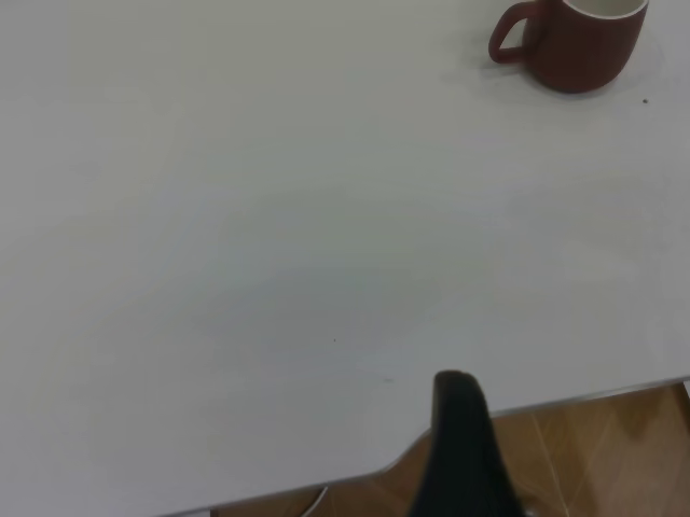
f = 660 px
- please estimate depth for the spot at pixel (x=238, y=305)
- In camera coordinates, the spot at pixel (x=238, y=305) has a depth of 50.7 centimeters.
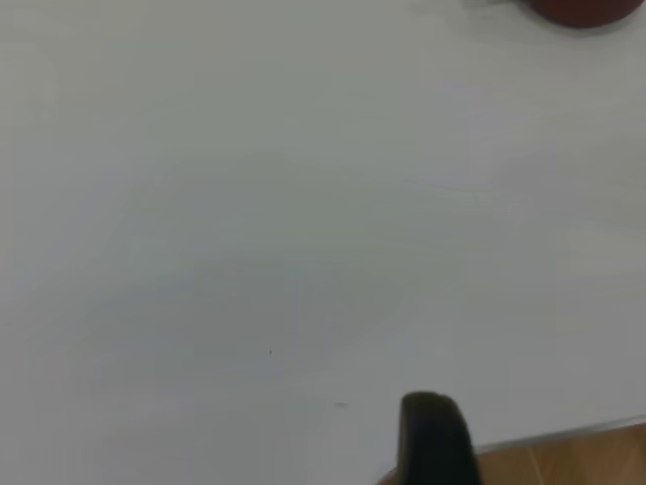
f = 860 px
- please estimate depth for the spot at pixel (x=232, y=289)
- In camera coordinates, the spot at pixel (x=232, y=289) has a depth of 50.9 centimeters.
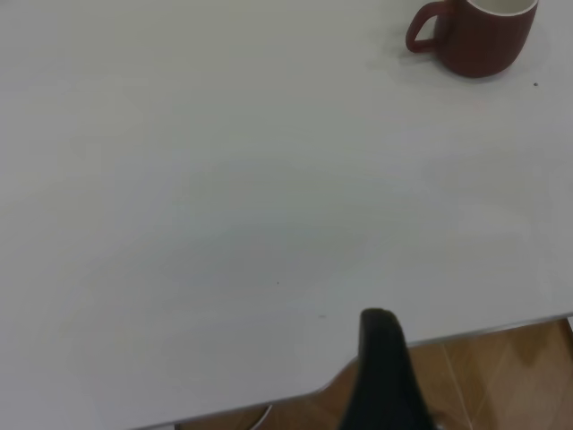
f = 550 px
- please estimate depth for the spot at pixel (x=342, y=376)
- In camera coordinates, the spot at pixel (x=342, y=376) has a depth of 46.6 centimeters.
